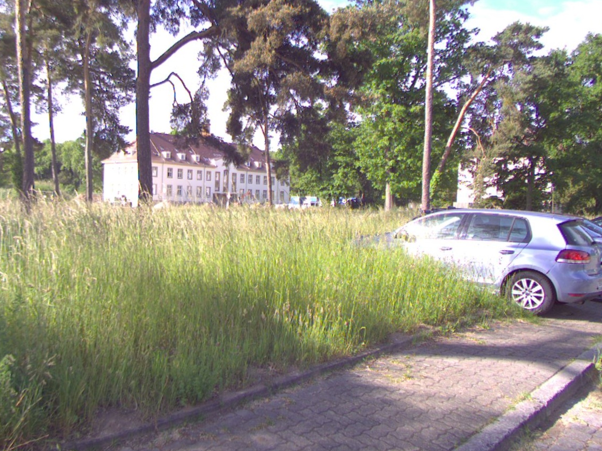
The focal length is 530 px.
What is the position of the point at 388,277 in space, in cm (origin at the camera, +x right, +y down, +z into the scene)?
(100, 59, 645)

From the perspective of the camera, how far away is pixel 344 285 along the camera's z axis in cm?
583

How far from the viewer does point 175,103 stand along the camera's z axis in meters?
14.4

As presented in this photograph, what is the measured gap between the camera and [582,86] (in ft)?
240

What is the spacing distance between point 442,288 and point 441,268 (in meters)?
0.45

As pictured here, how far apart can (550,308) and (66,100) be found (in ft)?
165

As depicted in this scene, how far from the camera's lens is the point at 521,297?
797 centimetres

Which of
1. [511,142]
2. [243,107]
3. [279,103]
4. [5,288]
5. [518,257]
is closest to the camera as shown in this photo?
[5,288]

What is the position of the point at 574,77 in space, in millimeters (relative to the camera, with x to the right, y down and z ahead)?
(30257, -16114, 64553)

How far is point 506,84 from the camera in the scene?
5414 centimetres

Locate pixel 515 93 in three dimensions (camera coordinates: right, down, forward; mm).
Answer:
(20118, -12231, 53900)

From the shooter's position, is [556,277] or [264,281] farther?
[556,277]

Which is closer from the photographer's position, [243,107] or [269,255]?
[269,255]

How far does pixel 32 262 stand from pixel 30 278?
26 centimetres

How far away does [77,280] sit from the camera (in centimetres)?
400

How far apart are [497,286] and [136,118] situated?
33.5 feet

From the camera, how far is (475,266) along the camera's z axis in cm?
806

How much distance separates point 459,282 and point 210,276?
11.8 ft

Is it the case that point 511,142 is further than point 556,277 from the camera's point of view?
Yes

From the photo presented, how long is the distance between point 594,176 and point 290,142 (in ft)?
196

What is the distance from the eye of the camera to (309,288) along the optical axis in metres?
5.97

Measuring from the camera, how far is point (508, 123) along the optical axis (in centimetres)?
5435

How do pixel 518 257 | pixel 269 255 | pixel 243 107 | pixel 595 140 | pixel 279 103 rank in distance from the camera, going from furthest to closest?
pixel 595 140, pixel 243 107, pixel 279 103, pixel 518 257, pixel 269 255
